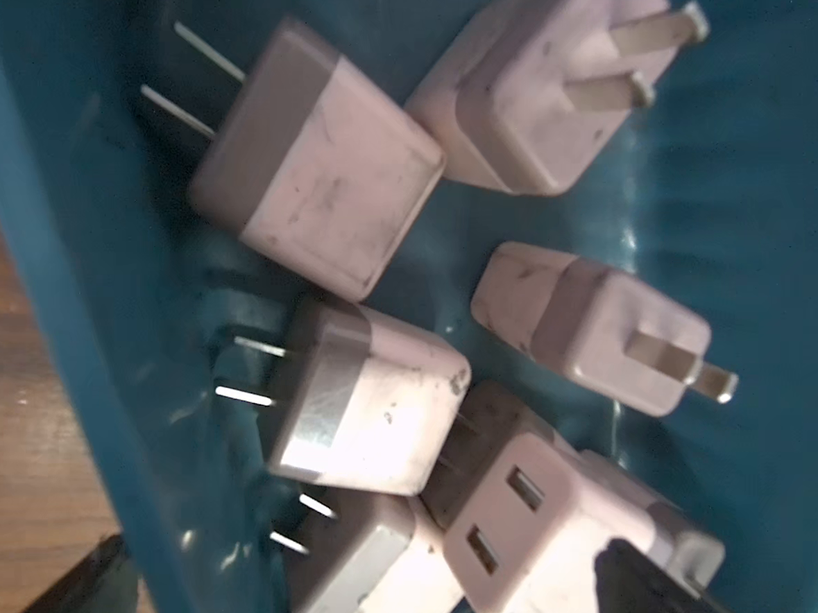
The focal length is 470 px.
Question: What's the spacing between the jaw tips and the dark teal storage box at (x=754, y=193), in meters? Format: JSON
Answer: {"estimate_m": 0.129}

